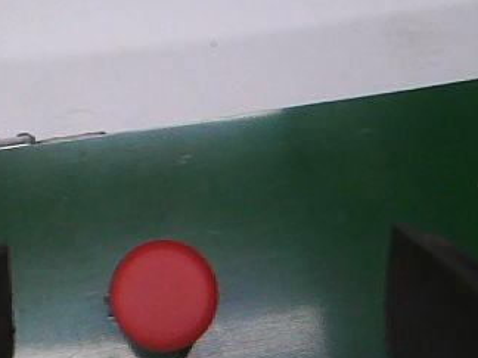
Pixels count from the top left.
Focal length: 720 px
In this image, is the red button at (164, 292) narrower than 50 millimeters? Reply YES or NO. YES
What distance separates the red button at (164, 292) from the camera? Use millimeters. 265
